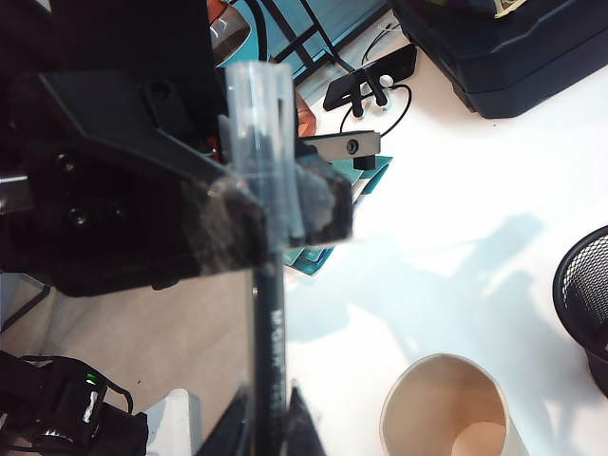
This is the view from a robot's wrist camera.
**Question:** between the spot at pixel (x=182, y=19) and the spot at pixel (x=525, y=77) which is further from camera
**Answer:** spot at pixel (x=525, y=77)

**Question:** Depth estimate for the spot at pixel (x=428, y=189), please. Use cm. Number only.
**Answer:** 49.3

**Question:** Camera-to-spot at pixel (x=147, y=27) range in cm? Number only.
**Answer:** 14.3

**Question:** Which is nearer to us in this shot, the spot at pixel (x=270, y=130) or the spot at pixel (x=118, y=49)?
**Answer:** spot at pixel (x=270, y=130)

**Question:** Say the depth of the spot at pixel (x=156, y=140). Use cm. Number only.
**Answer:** 9.7

